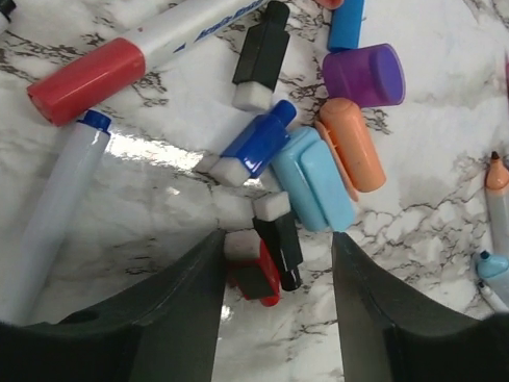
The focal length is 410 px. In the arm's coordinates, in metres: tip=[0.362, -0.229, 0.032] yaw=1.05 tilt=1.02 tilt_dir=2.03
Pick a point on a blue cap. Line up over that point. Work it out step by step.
Blue cap: at (347, 19)
Where the gripper would land: (264, 238)
Gap right in the image ≈ 0.042 m
Gap up in the image ≈ 0.089 m
Image right, in the arm's axes = (cos(yaw), sin(yaw)) = (cos(1.05), sin(1.05)) = (0.498, 0.867)
Image up, in the arm's axes = (-sin(yaw), cos(yaw)) = (-0.867, 0.498)
Move = gap right * image right + gap up * image up = 0.042 * (0.498, 0.867) + 0.089 * (-0.867, 0.498) = (-0.056, 0.081) m
Goal = tip + move = (0.362, -0.229) + (-0.056, 0.081) = (0.306, -0.148) m
Distance to move = sqrt((-0.056)^2 + 0.081^2) = 0.098 m
Lined up before moving (within 0.02 m)? 0.098 >= 0.02, so no
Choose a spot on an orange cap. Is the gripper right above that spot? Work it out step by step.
Orange cap: at (341, 128)
Where the gripper would land: (264, 238)
Gap right in the image ≈ 0.033 m
Gap up in the image ≈ 0.042 m
Image right, in the arm's axes = (cos(yaw), sin(yaw)) = (cos(1.05), sin(1.05)) = (0.498, 0.867)
Image up, in the arm's axes = (-sin(yaw), cos(yaw)) = (-0.867, 0.498)
Move = gap right * image right + gap up * image up = 0.033 * (0.498, 0.867) + 0.042 * (-0.867, 0.498) = (-0.020, 0.050) m
Goal = tip + move = (0.362, -0.229) + (-0.020, 0.050) = (0.342, -0.179) m
Distance to move = sqrt((-0.020)^2 + 0.050^2) = 0.054 m
Lined up (within 0.02 m)? 0.054 >= 0.02, so no
